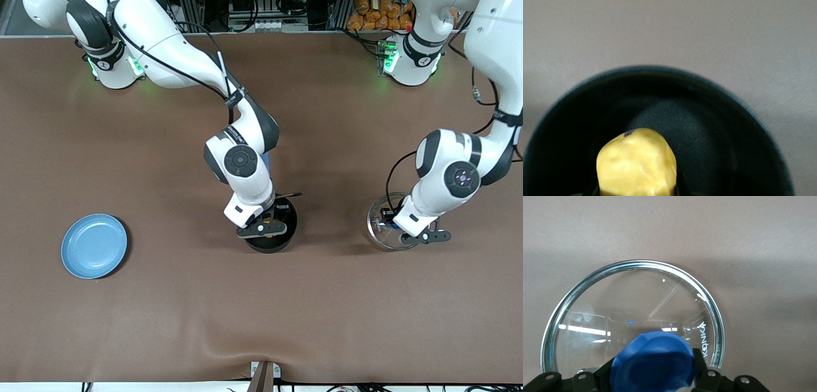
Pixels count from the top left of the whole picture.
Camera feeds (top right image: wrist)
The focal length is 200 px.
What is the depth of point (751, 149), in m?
0.15
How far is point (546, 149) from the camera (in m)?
0.15
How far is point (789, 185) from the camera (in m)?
0.11
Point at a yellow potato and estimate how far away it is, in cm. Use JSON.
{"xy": [636, 175], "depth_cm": 12.5}
